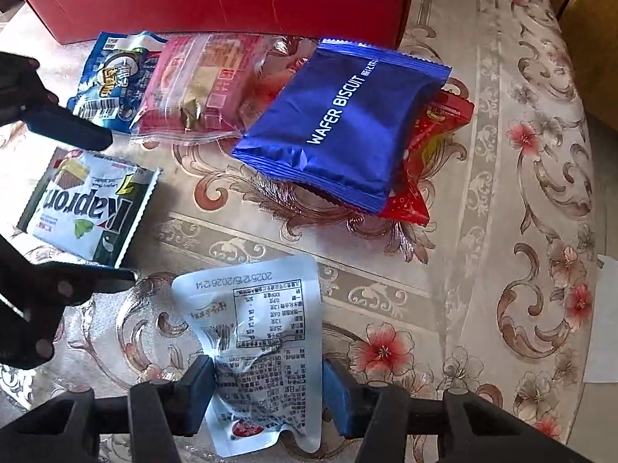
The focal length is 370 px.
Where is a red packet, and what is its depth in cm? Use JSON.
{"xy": [436, 134], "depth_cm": 15.5}
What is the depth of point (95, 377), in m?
0.174
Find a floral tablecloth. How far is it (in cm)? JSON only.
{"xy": [510, 244], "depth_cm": 15.9}
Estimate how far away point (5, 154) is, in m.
0.214
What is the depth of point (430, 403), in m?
0.087
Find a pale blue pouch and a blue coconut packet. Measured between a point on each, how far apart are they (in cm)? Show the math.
Pale blue pouch: at (263, 347), depth: about 13.9 cm
Blue coconut packet: at (111, 81), depth: about 19.6 cm
Gap across the image: about 18.3 cm
Depth gap = 19.6 - 13.9 = 5.7 cm
Straight-line distance = sqrt(gap across the image^2 + depth gap^2) = sqrt(18.3^2 + 5.7^2) = 19.2 cm
